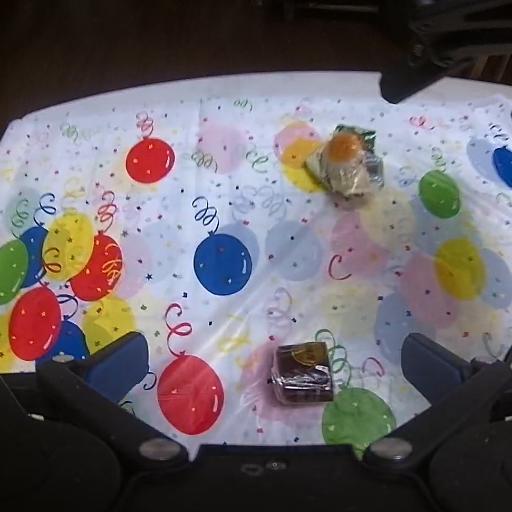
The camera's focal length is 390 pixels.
Ignore everything else; how wide is the small brown wrapped snack @ x=303, y=373?
A) 0.051 meters B) 0.021 meters C) 0.033 meters D) 0.080 meters

C) 0.033 meters

Tell me which of the table @ x=232, y=138 and the small brown wrapped snack @ x=303, y=373 sits nearer to the lens.
A) the table B) the small brown wrapped snack

B) the small brown wrapped snack

